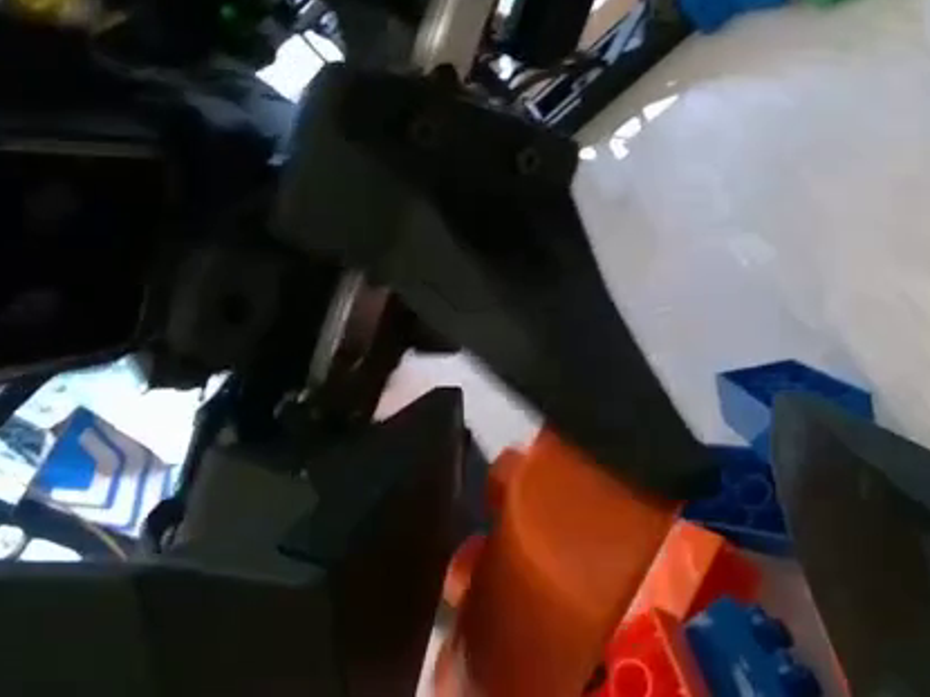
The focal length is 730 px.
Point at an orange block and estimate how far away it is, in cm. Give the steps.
Location: (572, 543)
Edge pixels: (479, 555), (615, 625)
Apparent span = sqrt((615 - 479)^2 + (625 - 555)^2) = 153 px
True span: about 2.1 cm
Depth = focal length * true span / apparent span = 730 * 2.1 / 153 = 10.0 cm
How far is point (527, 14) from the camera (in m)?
0.149
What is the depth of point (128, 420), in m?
2.943
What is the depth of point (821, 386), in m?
0.237
